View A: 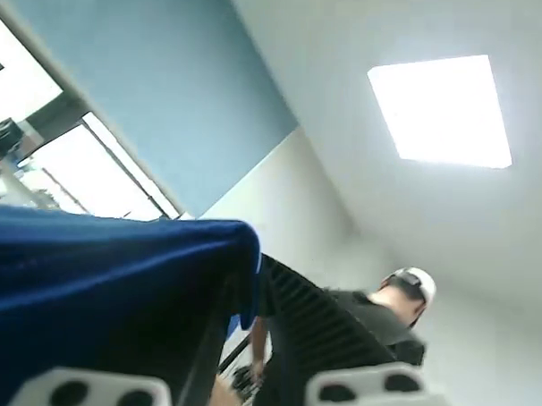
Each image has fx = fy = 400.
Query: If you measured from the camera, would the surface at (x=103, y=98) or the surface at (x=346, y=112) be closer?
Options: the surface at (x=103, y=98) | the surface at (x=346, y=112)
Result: the surface at (x=103, y=98)
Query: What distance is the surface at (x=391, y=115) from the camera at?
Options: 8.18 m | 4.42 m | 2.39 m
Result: 2.39 m
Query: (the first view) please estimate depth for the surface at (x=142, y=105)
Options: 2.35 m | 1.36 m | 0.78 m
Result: 2.35 m
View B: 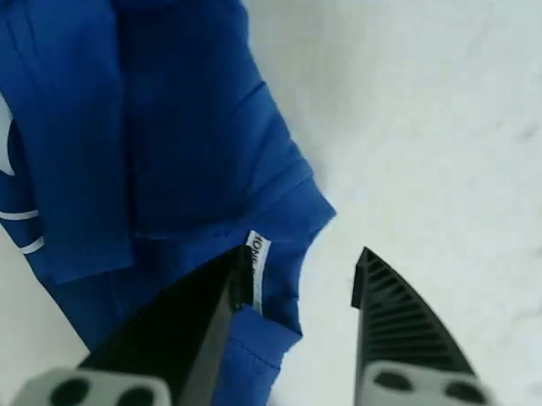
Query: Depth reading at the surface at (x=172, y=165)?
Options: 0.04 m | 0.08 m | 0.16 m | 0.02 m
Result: 0.16 m
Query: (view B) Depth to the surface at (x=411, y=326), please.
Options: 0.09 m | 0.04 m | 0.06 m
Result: 0.09 m
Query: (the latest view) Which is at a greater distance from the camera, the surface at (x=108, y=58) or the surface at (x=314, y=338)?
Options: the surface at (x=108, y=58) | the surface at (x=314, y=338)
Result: the surface at (x=314, y=338)
